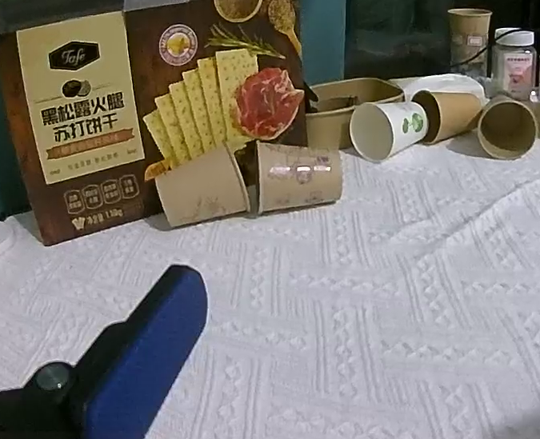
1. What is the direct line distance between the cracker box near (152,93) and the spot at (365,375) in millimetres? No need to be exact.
332 millimeters
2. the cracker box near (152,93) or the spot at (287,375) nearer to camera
the spot at (287,375)
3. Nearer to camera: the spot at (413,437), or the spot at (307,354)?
the spot at (413,437)
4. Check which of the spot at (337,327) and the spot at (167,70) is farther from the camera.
the spot at (167,70)
